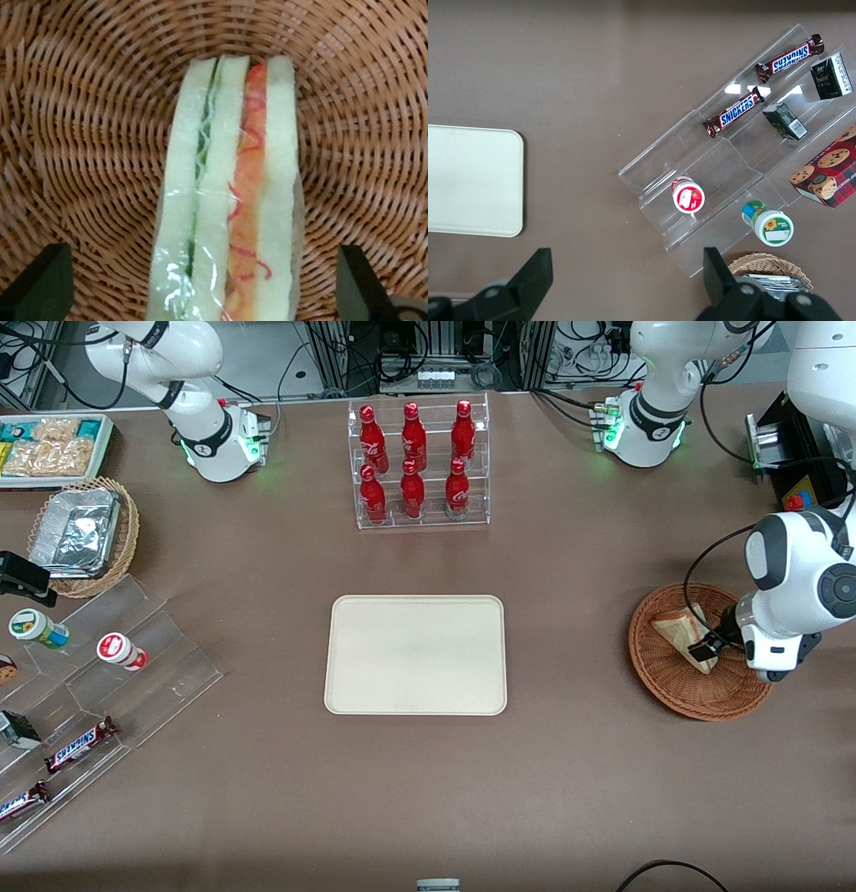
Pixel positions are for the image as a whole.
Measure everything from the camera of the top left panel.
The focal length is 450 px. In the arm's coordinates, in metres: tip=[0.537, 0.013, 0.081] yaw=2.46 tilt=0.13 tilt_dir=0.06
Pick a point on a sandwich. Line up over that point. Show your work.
Sandwich: pixel (233, 217)
Where the gripper would land: (207, 251)
Gap right in the picture ≈ 0.009 m
Gap up in the picture ≈ 0.013 m
Picture right, in the arm's axes = (cos(yaw), sin(yaw)) = (cos(2.46), sin(2.46)) = (-0.777, 0.630)
Picture up, in the arm's axes = (-sin(yaw), cos(yaw)) = (-0.630, -0.777)
Move = gap right × picture right + gap up × picture up = 0.009 × (-0.777, 0.630) + 0.013 × (-0.630, -0.777) = (-0.015, -0.004) m
Goal = tip + move = (0.537, 0.013) + (-0.015, -0.004) = (0.522, 0.009) m
Distance to move = √((-0.015)² + (-0.004)²) = 0.016 m
Lined up before the move (within 0.02 m)? 0.016 < 0.02, so yes
